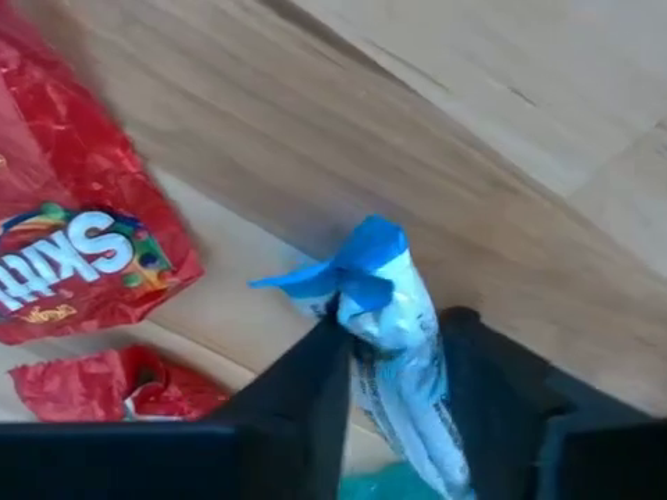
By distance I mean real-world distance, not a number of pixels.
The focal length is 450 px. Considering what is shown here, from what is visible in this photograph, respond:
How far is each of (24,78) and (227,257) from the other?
0.047 meters

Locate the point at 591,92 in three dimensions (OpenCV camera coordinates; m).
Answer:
(0.038, -0.024, 0.064)

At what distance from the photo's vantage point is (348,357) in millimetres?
88

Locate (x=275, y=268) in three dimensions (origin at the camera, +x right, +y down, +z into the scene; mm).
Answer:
(-12, 4, 100)

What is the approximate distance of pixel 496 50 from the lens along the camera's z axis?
64 millimetres

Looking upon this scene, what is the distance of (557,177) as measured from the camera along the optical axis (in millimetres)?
74

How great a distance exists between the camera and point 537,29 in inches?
2.40

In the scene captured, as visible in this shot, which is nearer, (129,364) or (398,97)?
(398,97)

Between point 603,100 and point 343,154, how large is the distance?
1.64 inches

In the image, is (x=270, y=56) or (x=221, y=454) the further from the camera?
(x=270, y=56)

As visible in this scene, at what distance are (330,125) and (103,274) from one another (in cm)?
5.9

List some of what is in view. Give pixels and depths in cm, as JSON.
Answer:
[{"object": "smaller red packet", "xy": [116, 389], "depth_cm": 12.8}, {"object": "blue-and-white wrapped candy", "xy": [393, 340], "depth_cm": 9.2}]

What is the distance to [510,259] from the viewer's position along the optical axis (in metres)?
0.086

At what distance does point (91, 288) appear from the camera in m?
0.100

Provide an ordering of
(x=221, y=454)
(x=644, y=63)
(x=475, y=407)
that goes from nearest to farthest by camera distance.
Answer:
(x=221, y=454), (x=644, y=63), (x=475, y=407)

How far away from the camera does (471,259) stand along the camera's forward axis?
88mm

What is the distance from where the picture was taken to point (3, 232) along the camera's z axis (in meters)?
0.094

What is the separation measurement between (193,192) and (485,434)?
71mm
